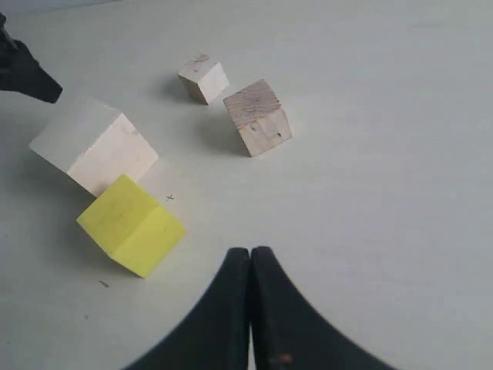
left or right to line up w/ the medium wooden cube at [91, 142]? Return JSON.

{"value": "left"}

